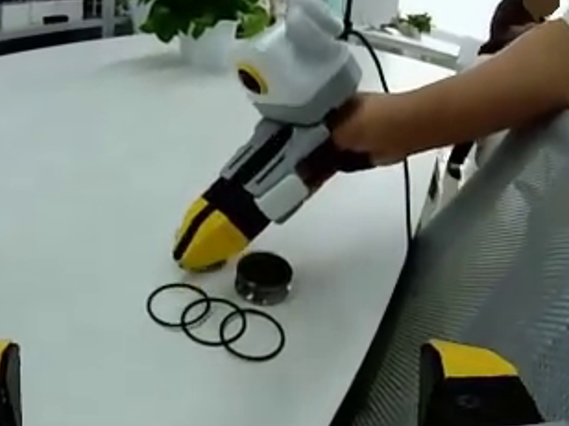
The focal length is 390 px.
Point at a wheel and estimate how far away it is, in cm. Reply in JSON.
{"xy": [263, 273], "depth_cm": 27.8}
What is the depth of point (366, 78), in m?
1.082
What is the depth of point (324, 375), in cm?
21.7
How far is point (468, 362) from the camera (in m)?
0.083
